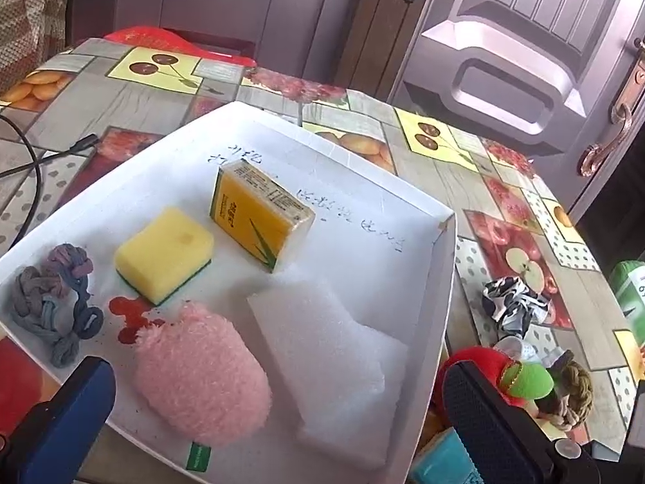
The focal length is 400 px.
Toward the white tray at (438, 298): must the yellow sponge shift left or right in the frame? right
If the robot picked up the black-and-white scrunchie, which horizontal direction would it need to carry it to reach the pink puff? left
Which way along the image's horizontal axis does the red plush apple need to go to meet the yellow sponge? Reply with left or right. left
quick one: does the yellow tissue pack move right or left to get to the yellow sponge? left
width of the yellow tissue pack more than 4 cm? yes
